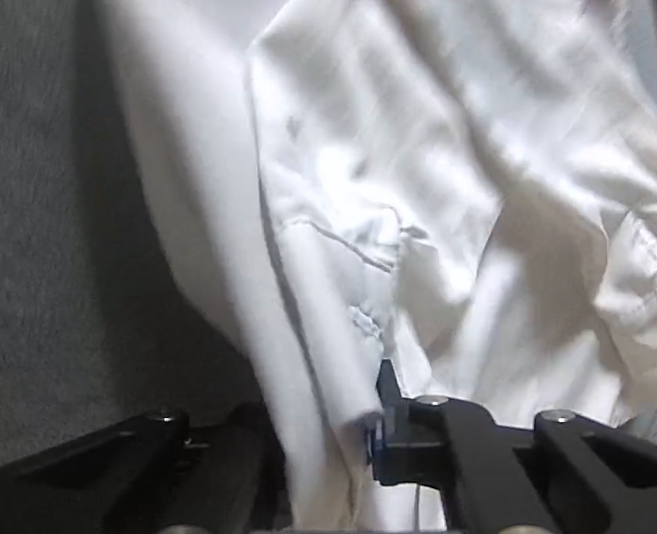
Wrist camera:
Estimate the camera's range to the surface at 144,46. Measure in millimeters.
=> 140
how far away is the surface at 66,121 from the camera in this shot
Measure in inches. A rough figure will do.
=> 5
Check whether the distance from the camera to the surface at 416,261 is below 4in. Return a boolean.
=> false
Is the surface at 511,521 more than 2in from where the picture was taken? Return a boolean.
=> true
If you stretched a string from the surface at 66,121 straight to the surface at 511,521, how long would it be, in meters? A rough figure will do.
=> 0.14
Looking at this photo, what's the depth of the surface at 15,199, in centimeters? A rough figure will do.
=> 13
